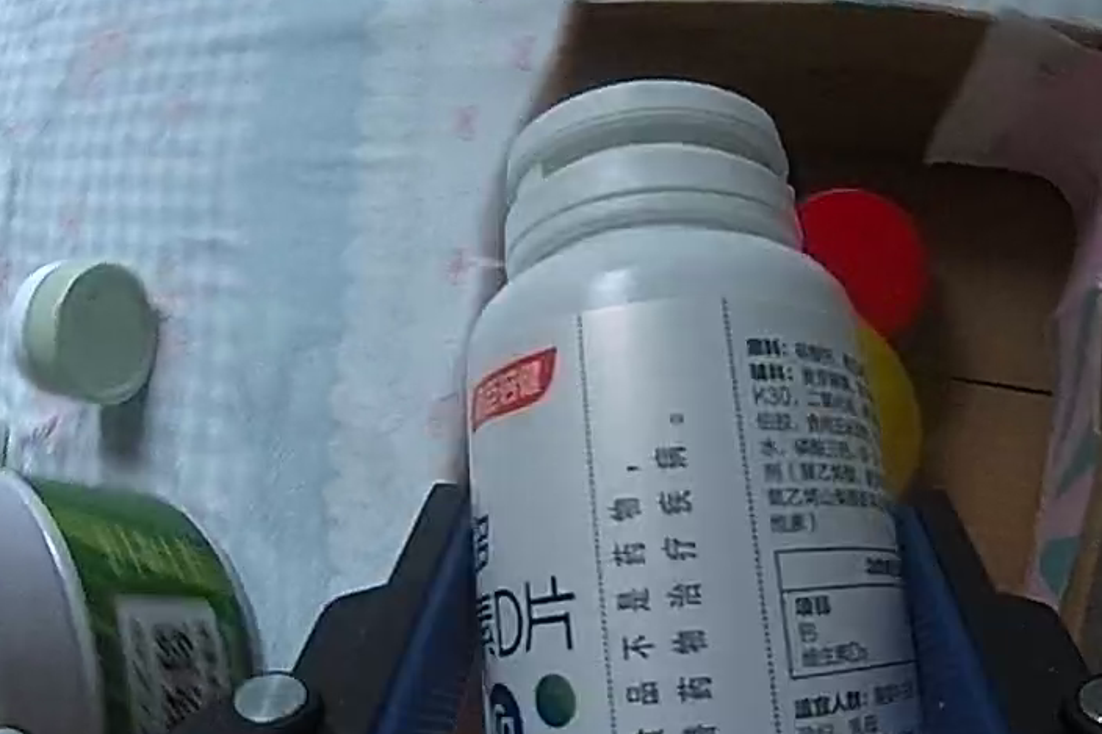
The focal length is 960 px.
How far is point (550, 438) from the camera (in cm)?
9.9
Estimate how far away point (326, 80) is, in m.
0.417
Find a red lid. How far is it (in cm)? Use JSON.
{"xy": [860, 237], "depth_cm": 29.0}
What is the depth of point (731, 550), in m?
0.091
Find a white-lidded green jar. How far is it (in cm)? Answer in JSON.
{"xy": [69, 611], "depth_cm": 10.0}
